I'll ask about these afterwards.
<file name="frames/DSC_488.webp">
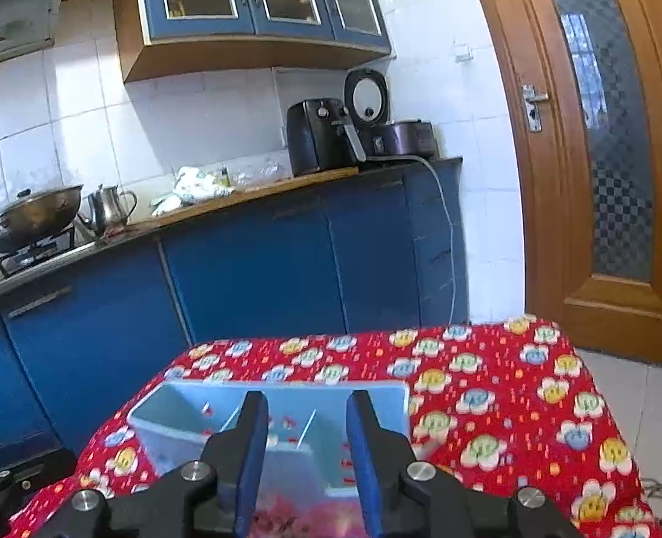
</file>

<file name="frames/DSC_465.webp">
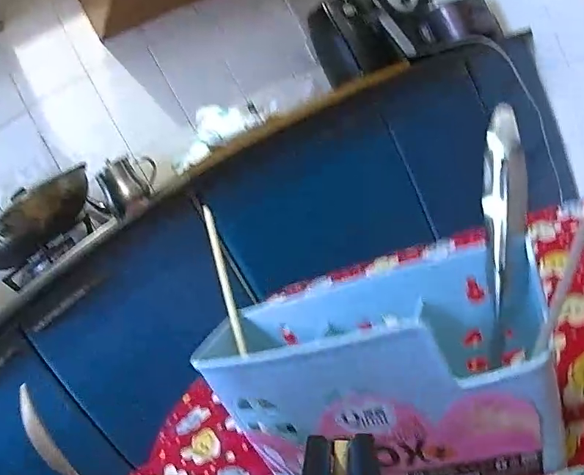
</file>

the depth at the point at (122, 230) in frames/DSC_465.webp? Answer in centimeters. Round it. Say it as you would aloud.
Seventy-three centimetres
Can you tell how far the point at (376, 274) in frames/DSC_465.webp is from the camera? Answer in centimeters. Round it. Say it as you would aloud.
Twenty-five centimetres
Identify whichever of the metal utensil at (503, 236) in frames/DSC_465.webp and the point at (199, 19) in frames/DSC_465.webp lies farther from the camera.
The point at (199, 19) in frames/DSC_465.webp
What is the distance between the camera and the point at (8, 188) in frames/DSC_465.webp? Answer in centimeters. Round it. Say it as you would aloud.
One hundred six centimetres
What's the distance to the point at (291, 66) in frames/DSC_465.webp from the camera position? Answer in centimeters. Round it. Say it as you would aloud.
One hundred forty-five centimetres
